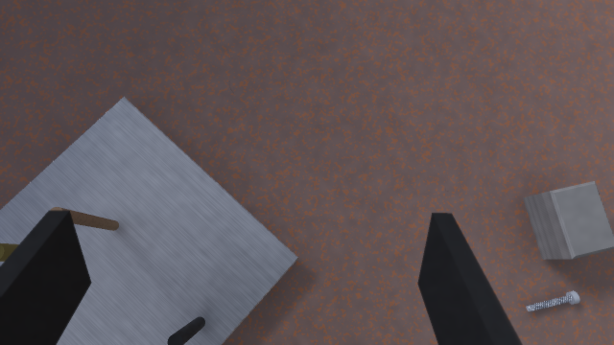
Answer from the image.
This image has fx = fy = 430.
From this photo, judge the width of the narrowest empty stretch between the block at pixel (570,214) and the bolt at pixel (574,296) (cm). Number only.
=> 1.7
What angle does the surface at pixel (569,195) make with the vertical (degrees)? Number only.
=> 90
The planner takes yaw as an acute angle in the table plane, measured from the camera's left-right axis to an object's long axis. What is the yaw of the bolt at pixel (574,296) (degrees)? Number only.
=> 12
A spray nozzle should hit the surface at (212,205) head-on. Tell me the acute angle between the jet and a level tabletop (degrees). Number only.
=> 90
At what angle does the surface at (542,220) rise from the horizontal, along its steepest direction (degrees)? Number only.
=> 90
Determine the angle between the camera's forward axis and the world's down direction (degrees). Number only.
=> 12
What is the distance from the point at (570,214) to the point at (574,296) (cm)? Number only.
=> 4.2
